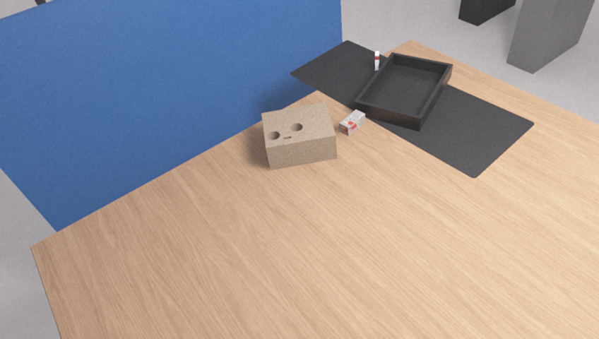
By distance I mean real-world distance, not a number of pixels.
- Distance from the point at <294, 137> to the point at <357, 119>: 0.177 m
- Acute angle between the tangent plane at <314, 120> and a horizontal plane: 0°
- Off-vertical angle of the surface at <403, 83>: 90°
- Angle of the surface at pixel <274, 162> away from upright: 0°
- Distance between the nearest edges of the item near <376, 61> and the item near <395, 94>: 0.020 m
